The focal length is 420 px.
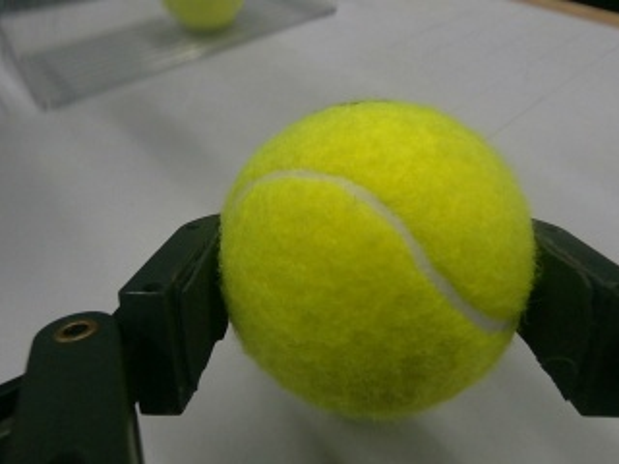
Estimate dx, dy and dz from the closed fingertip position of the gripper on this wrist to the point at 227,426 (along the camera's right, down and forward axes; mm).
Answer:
(-39, 52, 16)

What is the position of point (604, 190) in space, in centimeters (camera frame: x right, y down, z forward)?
(14.1, -2.0, 19.2)

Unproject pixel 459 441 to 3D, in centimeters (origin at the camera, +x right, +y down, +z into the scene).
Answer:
(4.4, 6.1, 12.0)

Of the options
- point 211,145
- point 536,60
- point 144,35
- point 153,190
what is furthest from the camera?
point 144,35

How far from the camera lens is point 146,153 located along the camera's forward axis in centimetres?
22.7

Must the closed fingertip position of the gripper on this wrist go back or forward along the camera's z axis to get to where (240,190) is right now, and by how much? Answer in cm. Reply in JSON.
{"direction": "back", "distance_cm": 3.2}

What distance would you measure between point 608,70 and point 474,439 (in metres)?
0.279

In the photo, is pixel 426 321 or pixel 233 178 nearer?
pixel 426 321

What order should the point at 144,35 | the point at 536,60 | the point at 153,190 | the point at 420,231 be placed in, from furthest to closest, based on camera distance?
the point at 144,35 → the point at 536,60 → the point at 153,190 → the point at 420,231

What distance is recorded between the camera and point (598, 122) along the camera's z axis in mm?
231

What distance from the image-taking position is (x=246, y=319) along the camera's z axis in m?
0.076

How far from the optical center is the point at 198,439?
0.125 meters

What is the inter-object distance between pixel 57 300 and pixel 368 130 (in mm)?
145

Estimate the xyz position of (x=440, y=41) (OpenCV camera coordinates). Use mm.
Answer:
(100, -147, 317)

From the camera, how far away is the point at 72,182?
0.211 meters

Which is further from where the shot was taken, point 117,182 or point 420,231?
point 117,182

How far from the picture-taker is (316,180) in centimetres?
6.8

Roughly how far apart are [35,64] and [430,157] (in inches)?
13.25

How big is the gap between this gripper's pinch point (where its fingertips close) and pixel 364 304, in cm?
4.8

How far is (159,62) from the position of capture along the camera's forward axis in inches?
11.89

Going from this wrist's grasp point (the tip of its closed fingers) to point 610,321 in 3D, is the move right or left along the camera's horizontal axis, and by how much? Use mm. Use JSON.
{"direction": "right", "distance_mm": 32}

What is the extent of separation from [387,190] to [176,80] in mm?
260

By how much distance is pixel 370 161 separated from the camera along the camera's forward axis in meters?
0.067

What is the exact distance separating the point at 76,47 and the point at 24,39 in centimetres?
4.8

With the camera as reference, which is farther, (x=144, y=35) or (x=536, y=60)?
(x=144, y=35)

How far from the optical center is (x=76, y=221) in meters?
0.192
